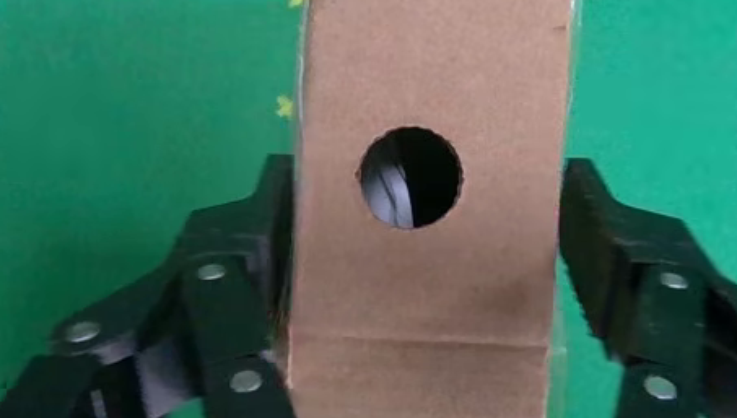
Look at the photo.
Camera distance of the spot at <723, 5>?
about 38.8 centimetres
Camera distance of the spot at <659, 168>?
about 39.2 centimetres
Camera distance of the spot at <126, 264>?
about 37.6 centimetres
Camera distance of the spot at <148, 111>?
about 36.9 centimetres
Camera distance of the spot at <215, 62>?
about 36.8 centimetres
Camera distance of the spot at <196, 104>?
about 36.9 centimetres
